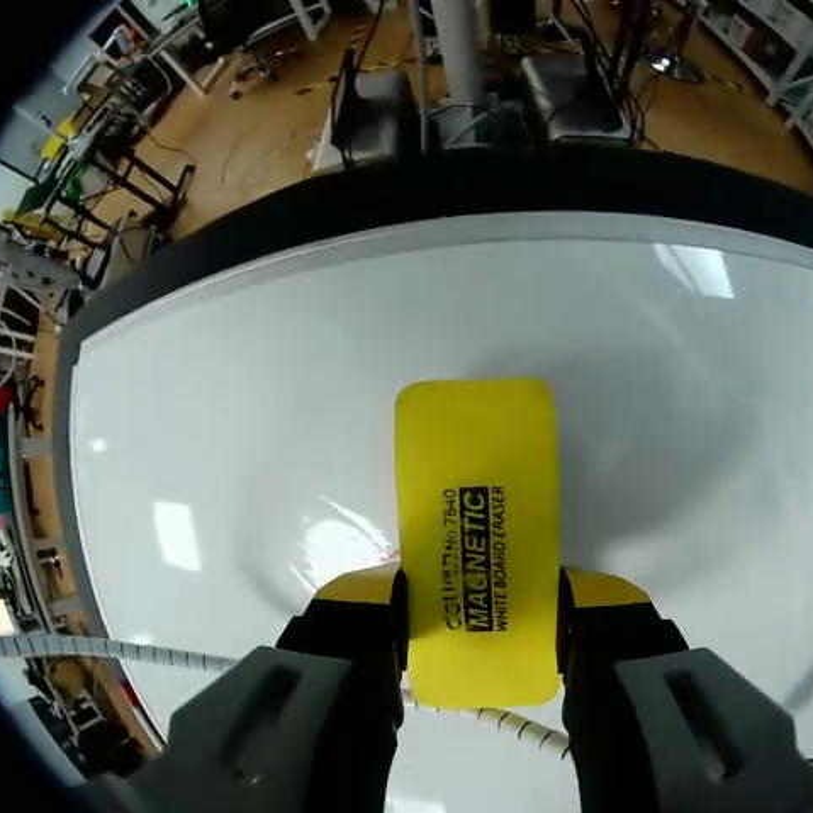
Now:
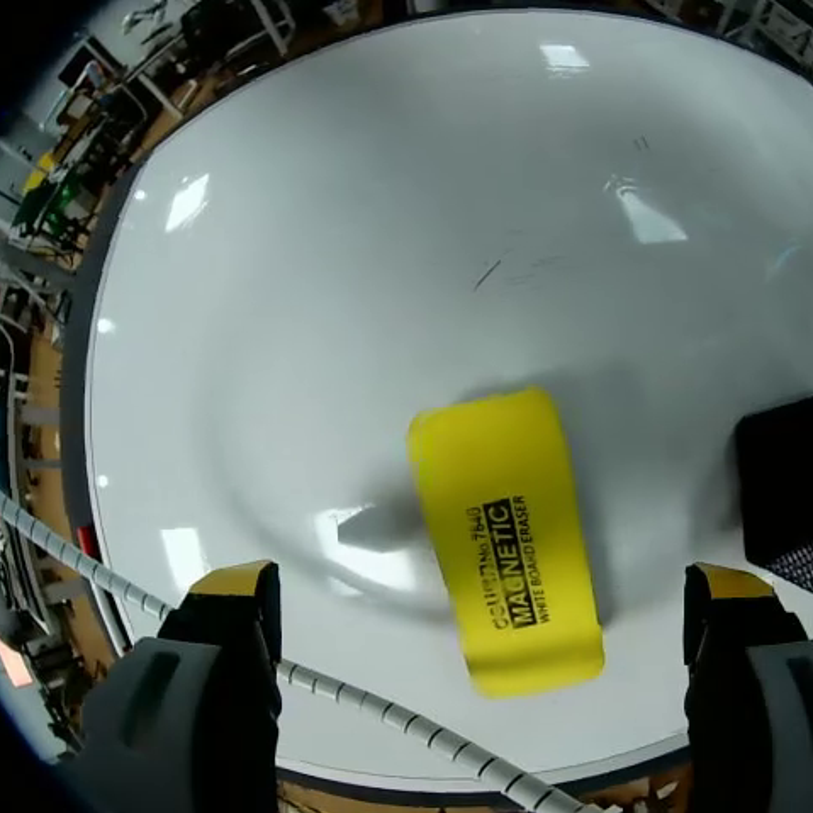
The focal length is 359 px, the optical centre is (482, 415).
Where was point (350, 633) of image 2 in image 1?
out of view
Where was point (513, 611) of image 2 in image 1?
moved
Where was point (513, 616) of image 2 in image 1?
moved
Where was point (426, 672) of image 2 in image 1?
out of view
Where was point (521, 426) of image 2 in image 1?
moved
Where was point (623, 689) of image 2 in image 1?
out of view
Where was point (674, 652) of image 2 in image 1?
out of view
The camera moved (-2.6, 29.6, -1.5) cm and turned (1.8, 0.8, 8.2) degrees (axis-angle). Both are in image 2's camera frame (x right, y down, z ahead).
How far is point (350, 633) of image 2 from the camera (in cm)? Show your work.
In image 1: out of view, so can't triangulate
Depth by eye ≈ 13.5 cm
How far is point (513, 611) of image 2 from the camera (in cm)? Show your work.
In image 1: it moved, so can't triangulate
Depth by eye ≈ 10.7 cm
